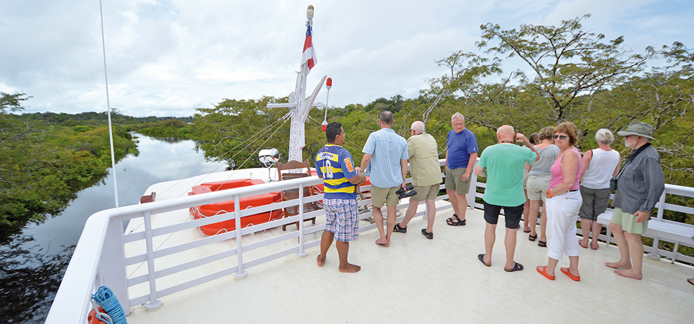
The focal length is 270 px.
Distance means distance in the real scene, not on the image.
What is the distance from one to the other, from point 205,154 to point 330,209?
20358mm

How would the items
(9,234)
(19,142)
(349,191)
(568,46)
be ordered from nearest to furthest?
(349,191), (568,46), (19,142), (9,234)

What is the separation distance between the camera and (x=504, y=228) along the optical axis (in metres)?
3.99

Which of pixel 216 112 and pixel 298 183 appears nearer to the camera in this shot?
pixel 298 183

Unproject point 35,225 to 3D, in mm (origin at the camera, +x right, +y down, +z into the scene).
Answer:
(-24003, 4923, 20891)

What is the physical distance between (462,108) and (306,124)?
13947 mm

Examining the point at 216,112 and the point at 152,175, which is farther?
the point at 152,175

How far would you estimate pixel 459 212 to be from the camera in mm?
4066

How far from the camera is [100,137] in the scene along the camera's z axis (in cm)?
3164

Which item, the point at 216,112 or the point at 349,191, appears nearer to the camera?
the point at 349,191

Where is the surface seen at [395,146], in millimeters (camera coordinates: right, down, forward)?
(540, -173, 3010)

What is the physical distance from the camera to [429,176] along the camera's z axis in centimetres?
346

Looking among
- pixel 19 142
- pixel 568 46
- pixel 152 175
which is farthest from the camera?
pixel 152 175

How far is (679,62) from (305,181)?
9.02m

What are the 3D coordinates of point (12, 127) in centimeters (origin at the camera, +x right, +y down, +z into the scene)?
(-1410, -146, 1144)

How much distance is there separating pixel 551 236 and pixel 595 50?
801 centimetres

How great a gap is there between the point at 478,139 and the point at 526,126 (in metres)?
1.72

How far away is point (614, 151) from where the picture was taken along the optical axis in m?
2.93

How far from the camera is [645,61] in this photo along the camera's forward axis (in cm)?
661

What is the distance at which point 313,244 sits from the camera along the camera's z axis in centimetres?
320

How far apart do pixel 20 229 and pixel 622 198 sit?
98.2 ft

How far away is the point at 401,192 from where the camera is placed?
3.21m

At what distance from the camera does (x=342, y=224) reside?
2604 mm
